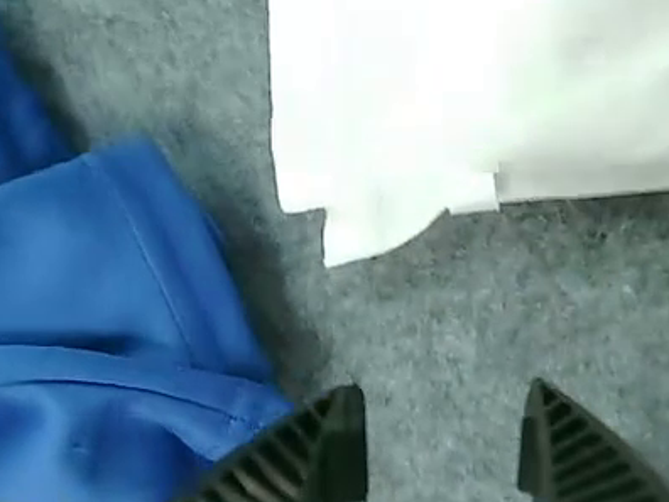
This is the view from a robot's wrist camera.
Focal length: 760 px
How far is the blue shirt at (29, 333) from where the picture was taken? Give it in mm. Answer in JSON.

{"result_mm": 200}

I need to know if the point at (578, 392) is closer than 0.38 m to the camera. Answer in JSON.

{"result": true}

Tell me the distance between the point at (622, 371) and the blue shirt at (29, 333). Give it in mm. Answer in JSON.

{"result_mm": 159}

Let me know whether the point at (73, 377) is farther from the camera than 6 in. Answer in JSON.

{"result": true}

